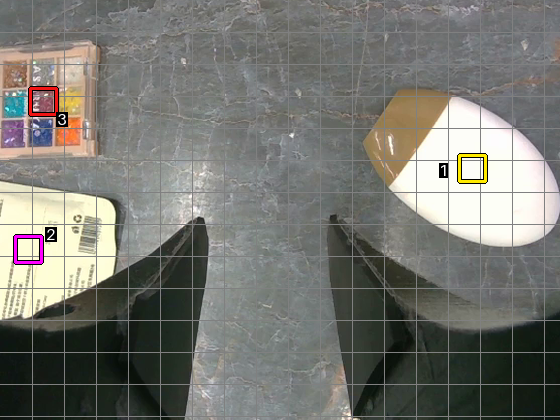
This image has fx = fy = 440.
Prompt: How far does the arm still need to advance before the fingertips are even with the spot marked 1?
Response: That'd be 55 millimetres.

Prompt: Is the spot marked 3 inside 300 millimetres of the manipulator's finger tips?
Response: Yes

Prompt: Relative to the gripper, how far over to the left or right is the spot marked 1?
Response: 98 millimetres right, roughly.

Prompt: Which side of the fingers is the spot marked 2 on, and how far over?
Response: Something like 149 millimetres left.

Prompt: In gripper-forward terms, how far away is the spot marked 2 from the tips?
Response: 55 millimetres.

